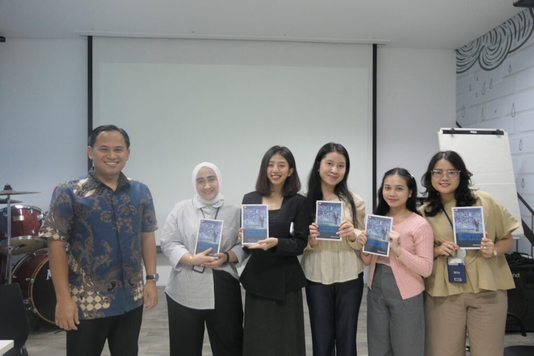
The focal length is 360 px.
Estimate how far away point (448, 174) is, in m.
1.87
